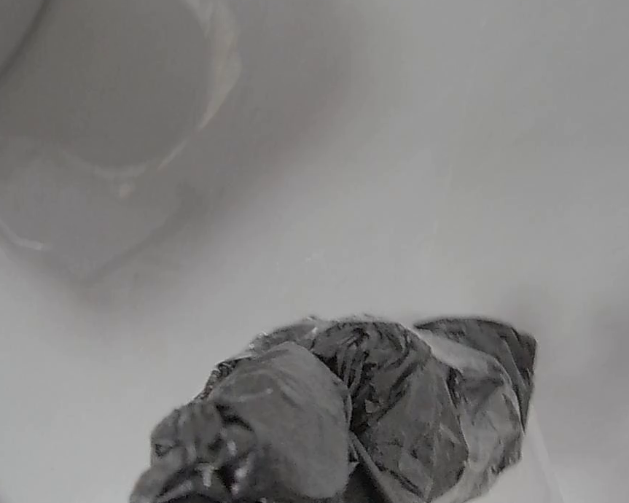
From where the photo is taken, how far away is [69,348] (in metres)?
0.20

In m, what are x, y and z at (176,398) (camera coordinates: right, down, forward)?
(-0.079, 0.085, 0.202)

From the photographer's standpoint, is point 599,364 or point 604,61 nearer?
point 604,61

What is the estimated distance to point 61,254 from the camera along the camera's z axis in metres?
0.19

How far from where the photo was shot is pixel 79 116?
0.578 feet

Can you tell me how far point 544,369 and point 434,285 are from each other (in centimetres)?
9.1

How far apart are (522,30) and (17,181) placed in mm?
295

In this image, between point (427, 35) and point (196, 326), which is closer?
point (427, 35)

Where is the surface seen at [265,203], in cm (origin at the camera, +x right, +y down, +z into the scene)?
(-2.4, -2.3, 18.4)

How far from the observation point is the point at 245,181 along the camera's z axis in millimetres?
182

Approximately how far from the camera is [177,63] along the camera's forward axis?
17.2 centimetres

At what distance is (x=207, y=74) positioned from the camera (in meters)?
0.17

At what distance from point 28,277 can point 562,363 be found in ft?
1.06

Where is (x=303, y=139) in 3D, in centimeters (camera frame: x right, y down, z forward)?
(-0.5, -5.4, 17.8)

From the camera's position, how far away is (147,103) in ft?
0.57

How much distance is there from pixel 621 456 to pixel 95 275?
374mm

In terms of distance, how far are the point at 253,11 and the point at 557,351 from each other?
0.25m

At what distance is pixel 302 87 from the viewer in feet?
0.57

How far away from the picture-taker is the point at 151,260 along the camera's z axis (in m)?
0.19
